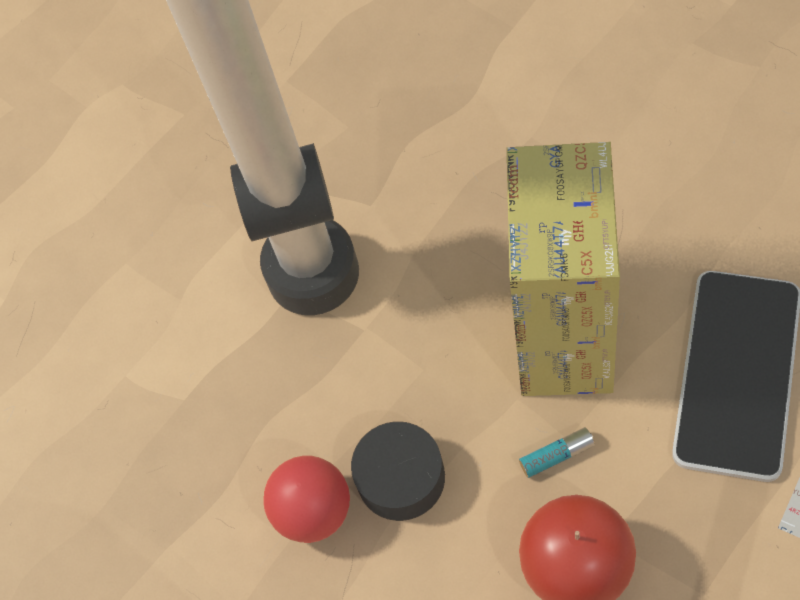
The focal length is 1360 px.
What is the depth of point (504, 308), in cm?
96.8
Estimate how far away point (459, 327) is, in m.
0.965
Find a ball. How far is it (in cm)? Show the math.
Position in the image: (306, 499)
Opposite edges: (263, 499), (349, 499)
Span in the image = 349 - 263 = 86 px
Real span ≈ 5.5 cm
Distance from the camera = focal length · real span / span in the image = 1360 · 5.5 / 86 = 87.0 cm
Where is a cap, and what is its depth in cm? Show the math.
Position in the image: (398, 470)
Opposite edges: (382, 424), (413, 517)
Span in the image = √((413 - 382)² + (517 - 424)²) = 98 px
Real span ≈ 6.5 cm
Distance from the camera = focal length · real span / span in the image = 1360 · 6.5 / 98 = 90.2 cm
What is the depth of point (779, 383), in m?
0.910
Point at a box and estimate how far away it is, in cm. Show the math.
Position in the image: (563, 267)
Opposite edges: (510, 272), (618, 266)
Span in the image = √((618 - 510)² + (272 - 266)²) = 108 px
Real span ≈ 6.2 cm
Distance from the camera = focal length · real span / span in the image = 1360 · 6.2 / 108 = 78.1 cm
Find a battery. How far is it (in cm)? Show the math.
Position in the image: (556, 452)
Opposite edges: (522, 469), (591, 435)
Span in the image = √((591 - 522)² + (469 - 435)²) = 77 px
Real span ≈ 5.1 cm
Distance from the camera = focal length · real span / span in the image = 1360 · 5.1 / 77 = 90.1 cm
